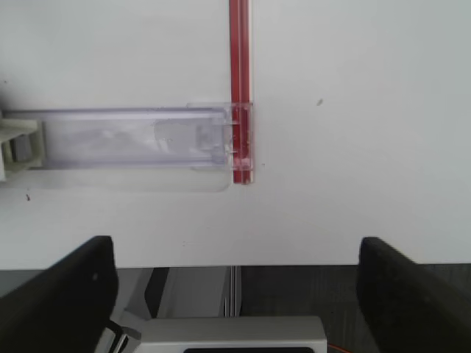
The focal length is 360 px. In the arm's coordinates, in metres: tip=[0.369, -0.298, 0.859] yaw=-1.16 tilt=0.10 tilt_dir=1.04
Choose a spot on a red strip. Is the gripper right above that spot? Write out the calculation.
Red strip: at (243, 126)
Going straight down, the gripper lands at: (245, 172)
Error right in the image ≈ -0.002 m
Error up in the image ≈ 0.028 m
Image right, in the arm's axes = (cos(yaw), sin(yaw)) = (cos(-1.16), sin(-1.16)) = (0.399, -0.917)
Image up, in the arm's axes = (-sin(yaw), cos(yaw)) = (0.917, 0.399)
Move = error right × image right + error up × image up = -0.002 × (0.399, -0.917) + 0.028 × (0.917, 0.399) = (0.025, 0.013) m
Target = tip + move = (0.369, -0.298) + (0.025, 0.013) = (0.394, -0.285) m
Distance to move = √(0.025² + 0.013²) = 0.028 m
Lined up (within 0.02 m)? 0.028 ≥ 0.02, so no
